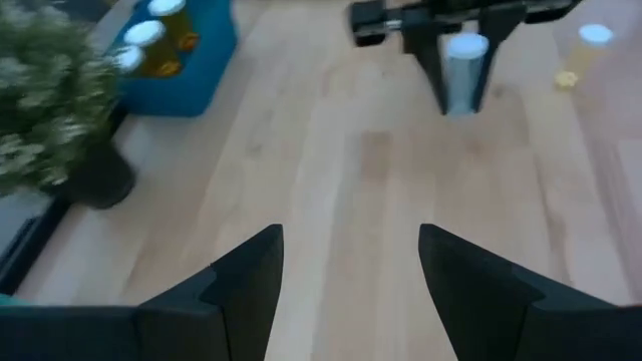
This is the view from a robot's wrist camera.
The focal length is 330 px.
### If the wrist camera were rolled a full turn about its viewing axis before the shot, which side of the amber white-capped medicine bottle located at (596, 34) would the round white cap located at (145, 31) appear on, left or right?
left

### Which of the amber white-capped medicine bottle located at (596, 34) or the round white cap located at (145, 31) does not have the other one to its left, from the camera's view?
the round white cap

